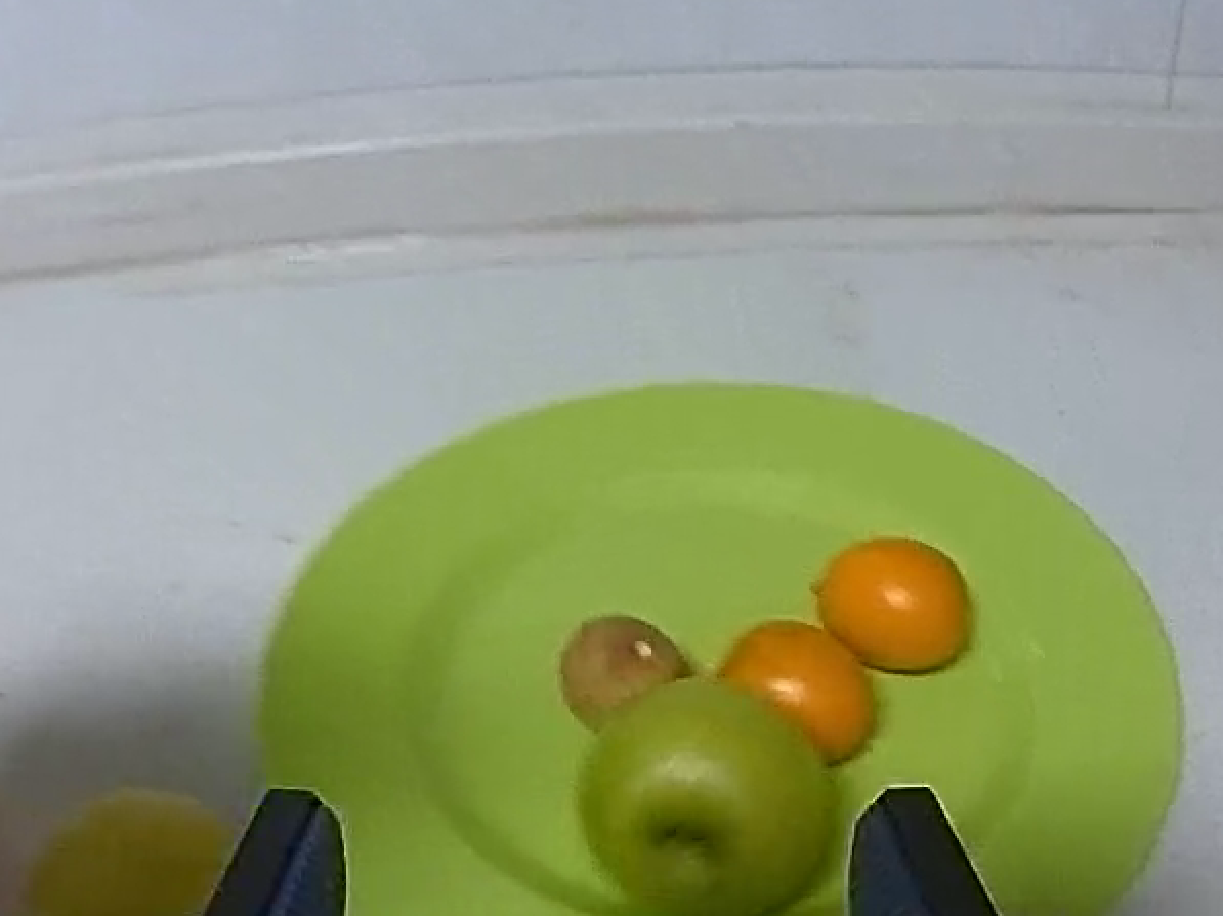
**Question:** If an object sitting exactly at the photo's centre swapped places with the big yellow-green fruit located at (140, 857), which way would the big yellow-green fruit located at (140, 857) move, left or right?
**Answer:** right

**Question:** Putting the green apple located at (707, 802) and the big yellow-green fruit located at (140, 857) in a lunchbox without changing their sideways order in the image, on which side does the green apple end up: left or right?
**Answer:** right

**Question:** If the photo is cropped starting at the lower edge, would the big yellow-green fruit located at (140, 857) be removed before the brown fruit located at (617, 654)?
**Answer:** yes

